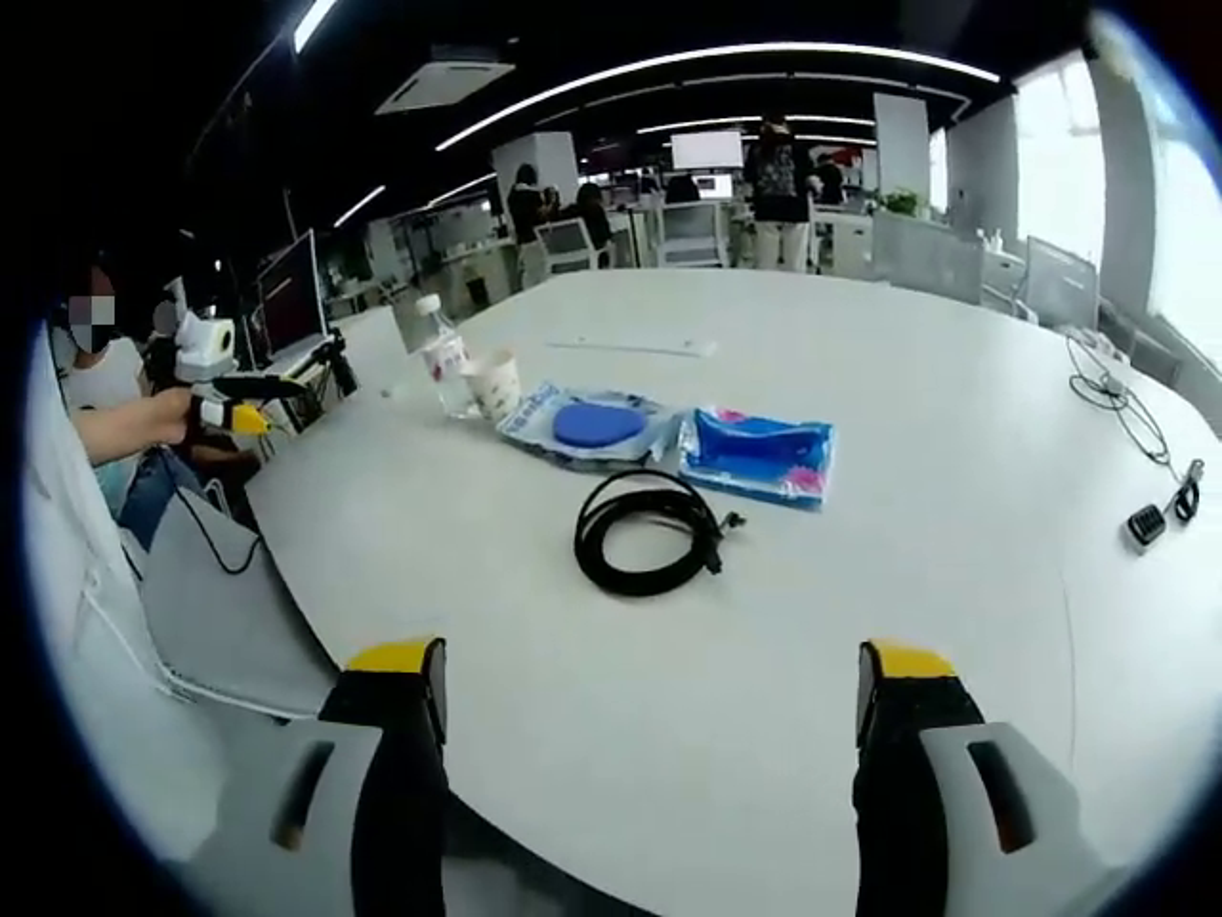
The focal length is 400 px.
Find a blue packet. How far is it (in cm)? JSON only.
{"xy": [770, 459], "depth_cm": 34.5}
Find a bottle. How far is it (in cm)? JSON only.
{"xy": [443, 348], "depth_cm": 44.5}
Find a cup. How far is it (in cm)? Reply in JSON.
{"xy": [489, 377], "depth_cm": 42.3}
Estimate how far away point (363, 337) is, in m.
1.73
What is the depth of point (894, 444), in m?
0.35
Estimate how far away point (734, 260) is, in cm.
277.1
